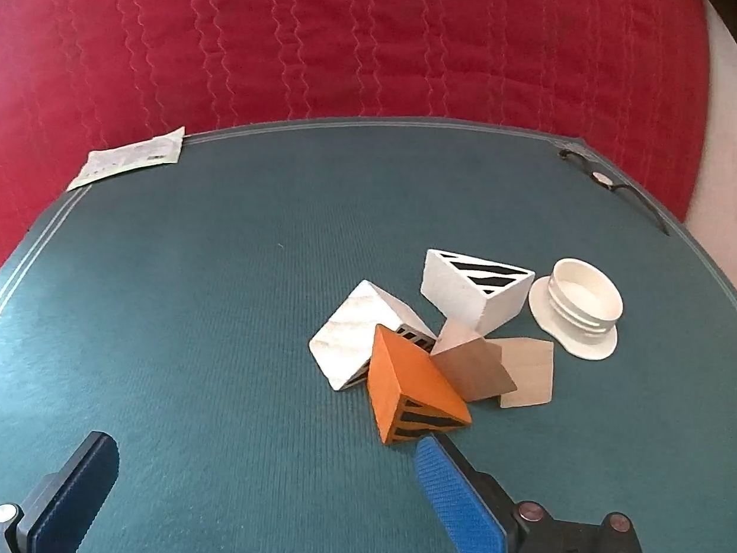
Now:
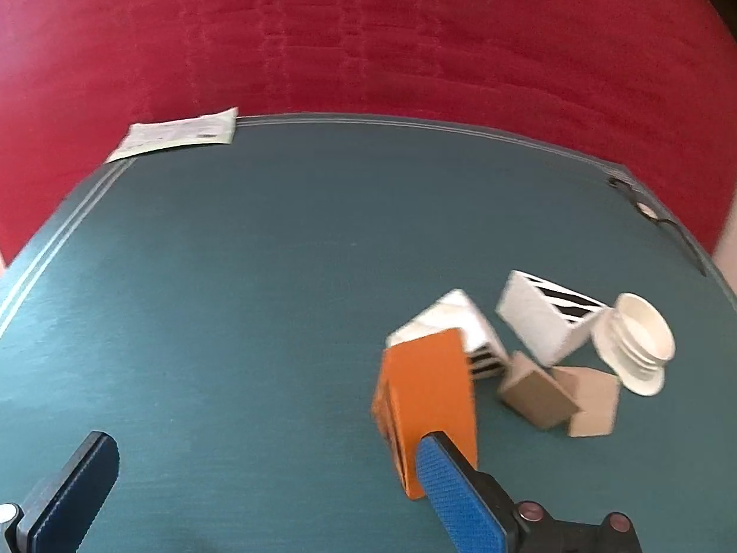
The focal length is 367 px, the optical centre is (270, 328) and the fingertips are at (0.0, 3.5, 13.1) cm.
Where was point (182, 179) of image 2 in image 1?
[135, 200]
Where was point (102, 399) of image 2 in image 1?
[60, 404]
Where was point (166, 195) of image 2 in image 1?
[120, 216]
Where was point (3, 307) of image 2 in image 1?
out of view
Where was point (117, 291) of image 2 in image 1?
[74, 309]
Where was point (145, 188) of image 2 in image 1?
[101, 212]
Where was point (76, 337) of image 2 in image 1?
[37, 353]
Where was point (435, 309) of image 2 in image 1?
[347, 304]
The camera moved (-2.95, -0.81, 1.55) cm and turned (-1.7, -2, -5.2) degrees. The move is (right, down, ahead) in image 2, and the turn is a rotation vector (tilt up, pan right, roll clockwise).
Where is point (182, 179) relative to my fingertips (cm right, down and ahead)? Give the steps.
In image 1: (135, 200)
Lens distortion: too large to triangulate
Depth by eye ≈ 29.7 cm
Right of the camera ≈ -7.7 cm
Down from the camera ≈ -13.1 cm
Offset = (right, down, depth) - fingertips = (-7.7, -13.1, 29.7) - (0.0, 3.5, 13.1) = (-7.7, -16.6, 16.6) cm
If I closed now, would that point be between the fingertips? no
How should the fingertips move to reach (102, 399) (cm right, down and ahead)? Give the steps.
In image 1: (60, 404)
Lens distortion: too large to triangulate
Depth by eye ≈ 15.4 cm
Right of the camera ≈ -7.7 cm
Down from the camera ≈ 3.2 cm
Offset = (right, down, depth) - fingertips = (-7.7, 3.2, 15.4) - (0.0, 3.5, 13.1) = (-7.7, -0.3, 2.3) cm
If I closed now, would that point be between the fingertips? no
